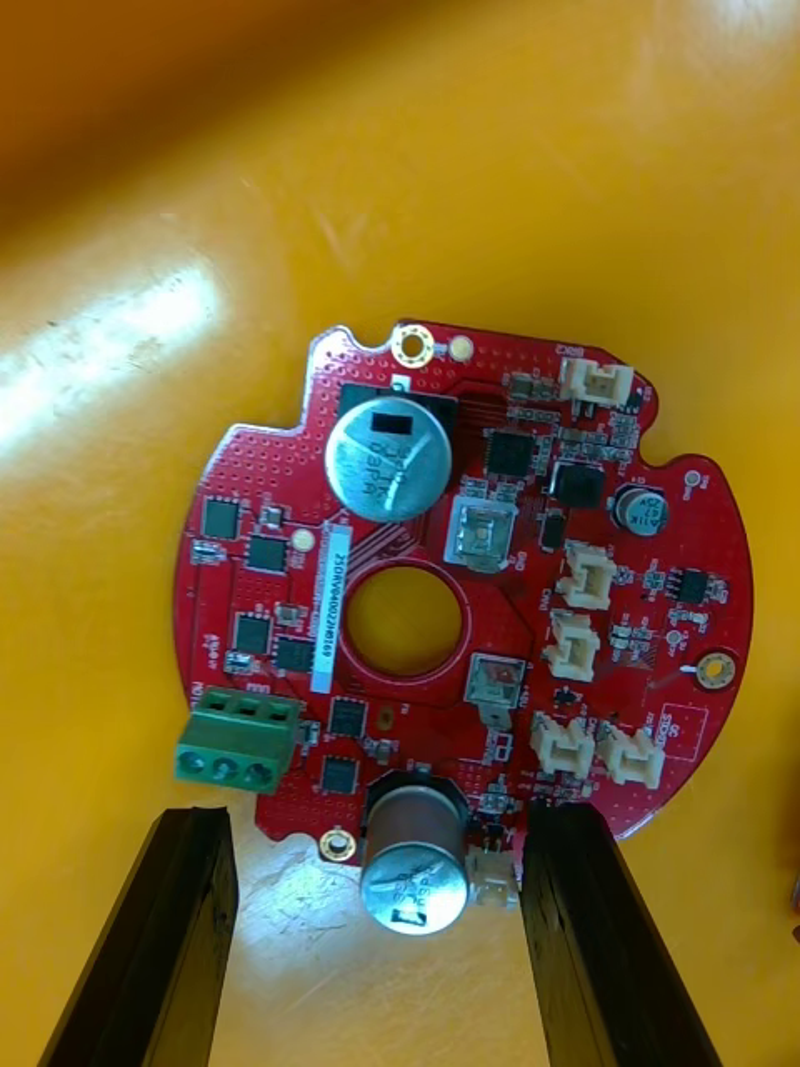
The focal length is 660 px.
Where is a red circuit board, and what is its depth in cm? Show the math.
Location: (657, 679)
Edge pixels: (177, 573), (750, 601)
Apparent size = √((750 - 177)² + (601 - 573)²) = 574 px
Real size ≈ 8.9 cm
Distance from the camera = focal length · real size / apparent size = 660 · 8.9 / 574 = 10.2 cm
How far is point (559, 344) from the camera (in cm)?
9.4
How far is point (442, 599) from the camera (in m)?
0.108
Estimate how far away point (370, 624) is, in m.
0.109
